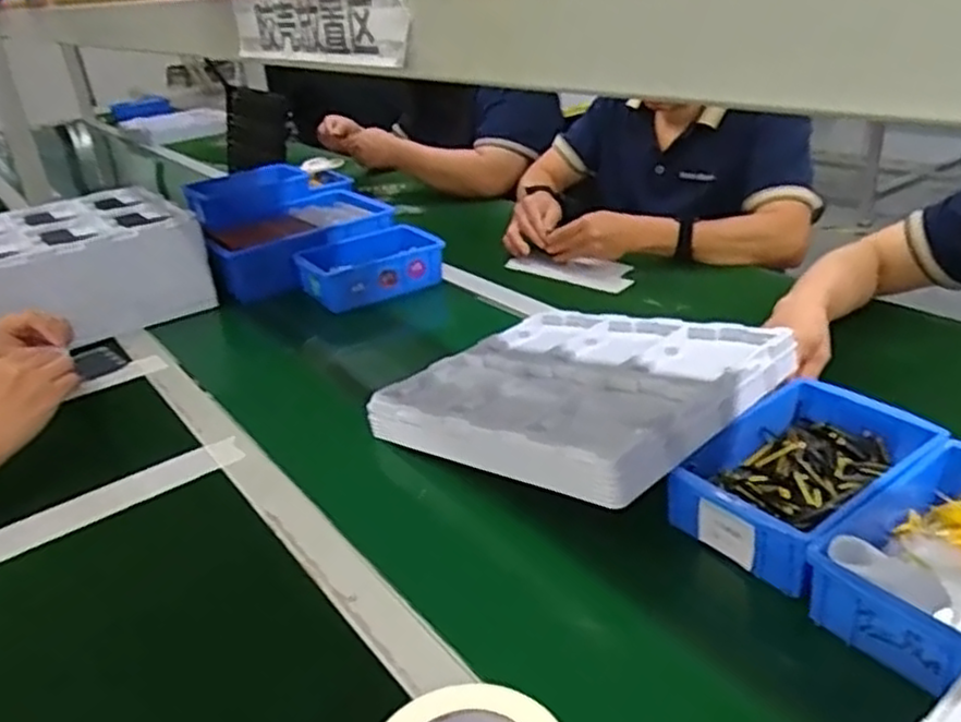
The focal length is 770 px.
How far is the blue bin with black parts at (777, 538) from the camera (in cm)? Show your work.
Opposite edges: (668, 520), (948, 432)
Actual size ~ 23.2 cm
Apparent size = sqrt((948 - 668)**2 + (520 - 432)**2) = 294 px
Depth = focal length * actual size / apparent size = 770 * 23.2 / 294 = 60.8 cm
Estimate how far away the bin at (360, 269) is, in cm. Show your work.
Opposite edges: (300, 284), (445, 243)
Actual size ~ 22.2 cm
Apparent size = sqrt((445 - 300)**2 + (284 - 243)**2) = 151 px
Depth = focal length * actual size / apparent size = 770 * 22.2 / 151 = 113.2 cm
